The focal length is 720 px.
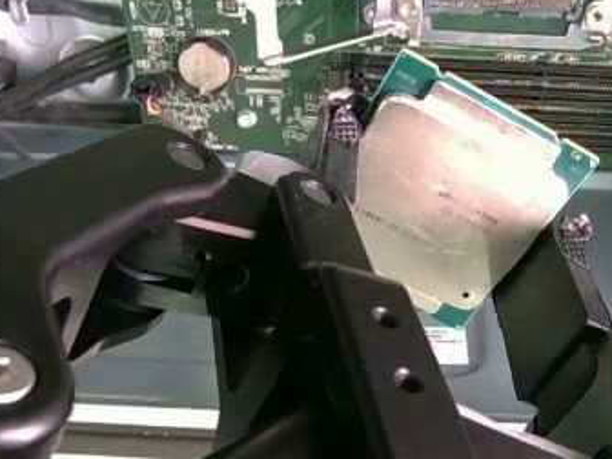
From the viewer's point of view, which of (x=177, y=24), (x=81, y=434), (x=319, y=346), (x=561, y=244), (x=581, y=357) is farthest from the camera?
(x=177, y=24)

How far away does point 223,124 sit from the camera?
30.7 centimetres

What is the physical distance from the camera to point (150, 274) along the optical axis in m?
0.108

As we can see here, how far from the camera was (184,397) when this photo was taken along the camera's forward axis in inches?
7.90

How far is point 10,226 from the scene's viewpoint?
8.3 centimetres

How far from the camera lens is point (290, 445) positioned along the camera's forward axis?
75 millimetres

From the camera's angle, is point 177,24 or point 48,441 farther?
point 177,24

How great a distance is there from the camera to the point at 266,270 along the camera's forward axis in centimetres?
11.2

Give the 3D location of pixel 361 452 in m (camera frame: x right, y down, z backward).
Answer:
(0.006, 0.022, -0.071)

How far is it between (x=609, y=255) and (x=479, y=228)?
0.441ft

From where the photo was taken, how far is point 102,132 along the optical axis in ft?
1.084

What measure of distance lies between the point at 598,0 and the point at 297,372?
21.7cm

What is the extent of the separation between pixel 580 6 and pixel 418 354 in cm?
21.4

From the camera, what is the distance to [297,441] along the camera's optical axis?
7.6 cm

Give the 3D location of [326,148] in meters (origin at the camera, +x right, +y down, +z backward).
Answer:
(0.004, -0.016, -0.141)

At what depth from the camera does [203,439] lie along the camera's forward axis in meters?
0.192

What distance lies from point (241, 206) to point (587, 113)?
211 millimetres

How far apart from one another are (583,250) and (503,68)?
0.481 feet

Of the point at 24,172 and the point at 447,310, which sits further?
the point at 447,310

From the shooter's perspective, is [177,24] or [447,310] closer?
[447,310]

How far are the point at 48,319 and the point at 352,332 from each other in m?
0.032

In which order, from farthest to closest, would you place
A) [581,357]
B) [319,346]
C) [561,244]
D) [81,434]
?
[81,434] > [561,244] > [581,357] > [319,346]

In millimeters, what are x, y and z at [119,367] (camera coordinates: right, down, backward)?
(-53, 40, -214)
